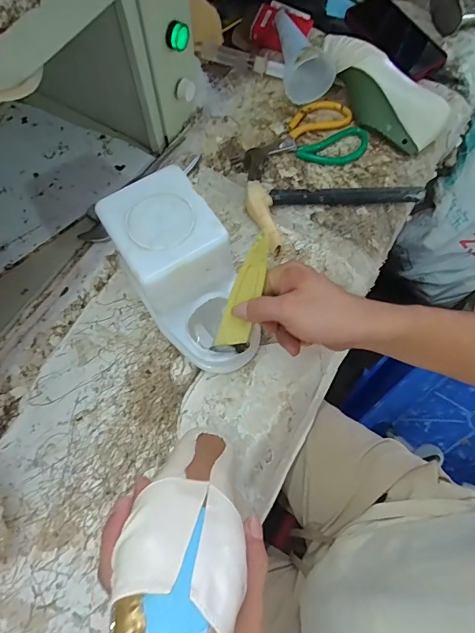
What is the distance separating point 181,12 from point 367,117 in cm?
27.5

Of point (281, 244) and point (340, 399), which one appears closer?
point (281, 244)

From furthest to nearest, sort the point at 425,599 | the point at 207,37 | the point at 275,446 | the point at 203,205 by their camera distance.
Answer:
the point at 207,37 → the point at 275,446 → the point at 203,205 → the point at 425,599

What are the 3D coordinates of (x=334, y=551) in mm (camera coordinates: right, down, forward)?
(112, 271, 461)

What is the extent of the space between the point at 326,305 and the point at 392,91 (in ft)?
1.19

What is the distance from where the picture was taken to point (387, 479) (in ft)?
1.69

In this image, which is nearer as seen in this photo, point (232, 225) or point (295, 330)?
point (295, 330)

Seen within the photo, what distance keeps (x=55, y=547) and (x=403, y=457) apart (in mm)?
451

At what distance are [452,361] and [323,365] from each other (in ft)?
0.52

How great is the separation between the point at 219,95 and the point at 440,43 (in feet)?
1.14

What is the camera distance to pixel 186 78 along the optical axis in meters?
0.52

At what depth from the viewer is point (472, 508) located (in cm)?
48.1

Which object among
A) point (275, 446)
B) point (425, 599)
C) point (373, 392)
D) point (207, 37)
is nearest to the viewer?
point (425, 599)

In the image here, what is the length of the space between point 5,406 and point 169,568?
1.008ft

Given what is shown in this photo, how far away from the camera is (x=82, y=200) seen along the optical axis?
1.707 ft

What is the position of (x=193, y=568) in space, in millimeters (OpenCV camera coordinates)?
(-25, 145, 230)

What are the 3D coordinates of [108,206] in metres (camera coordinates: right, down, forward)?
(-0.127, -0.108, 0.393)

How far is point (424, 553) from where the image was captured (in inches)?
14.36

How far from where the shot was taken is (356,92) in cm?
55.4

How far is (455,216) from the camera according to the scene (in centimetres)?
89.3

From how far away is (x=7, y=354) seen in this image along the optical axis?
1.519 ft

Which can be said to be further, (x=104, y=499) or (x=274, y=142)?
(x=274, y=142)

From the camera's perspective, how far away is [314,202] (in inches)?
20.34
